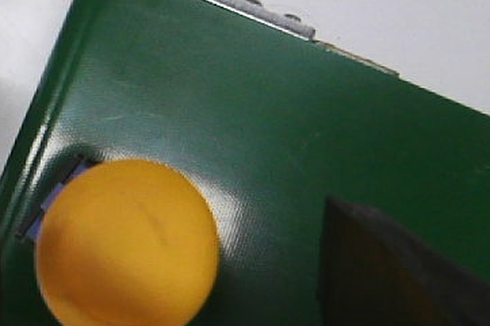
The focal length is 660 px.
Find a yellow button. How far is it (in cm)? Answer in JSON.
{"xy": [126, 253], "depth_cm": 13.0}
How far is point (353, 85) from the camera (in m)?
0.223
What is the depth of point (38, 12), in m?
0.283
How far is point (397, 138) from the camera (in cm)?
22.3
